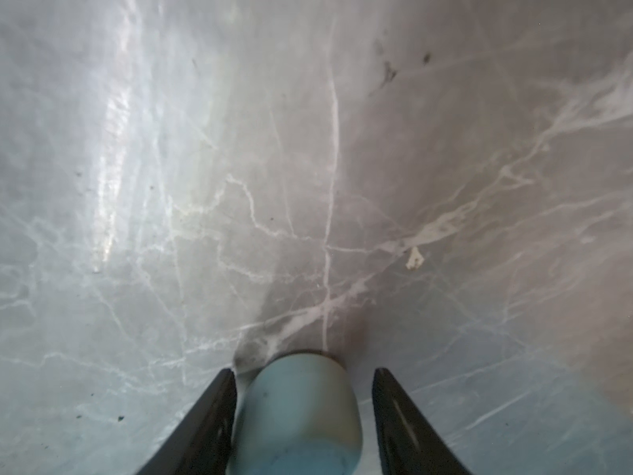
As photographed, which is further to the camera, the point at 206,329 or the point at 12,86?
the point at 206,329

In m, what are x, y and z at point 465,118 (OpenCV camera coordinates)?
(0.041, -0.031, 0.076)

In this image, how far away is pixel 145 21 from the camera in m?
0.058

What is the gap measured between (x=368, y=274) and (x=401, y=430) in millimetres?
41

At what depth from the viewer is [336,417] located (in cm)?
8.2

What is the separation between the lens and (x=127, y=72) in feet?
0.199

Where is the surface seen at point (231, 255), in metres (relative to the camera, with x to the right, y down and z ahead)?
(-0.027, 0.005, 0.082)

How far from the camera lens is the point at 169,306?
87mm

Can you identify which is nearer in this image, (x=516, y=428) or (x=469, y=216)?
(x=469, y=216)

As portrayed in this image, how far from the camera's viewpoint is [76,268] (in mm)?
78

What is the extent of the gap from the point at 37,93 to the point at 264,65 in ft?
0.180

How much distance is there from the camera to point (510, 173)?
0.275 ft

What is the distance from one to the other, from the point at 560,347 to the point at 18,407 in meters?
0.215

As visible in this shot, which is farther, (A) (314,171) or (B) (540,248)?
(B) (540,248)

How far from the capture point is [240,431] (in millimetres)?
86

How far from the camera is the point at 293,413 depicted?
0.262ft

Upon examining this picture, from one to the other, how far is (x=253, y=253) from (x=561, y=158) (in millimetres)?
98

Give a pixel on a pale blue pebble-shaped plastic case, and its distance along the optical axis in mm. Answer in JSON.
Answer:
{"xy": [298, 415], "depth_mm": 79}
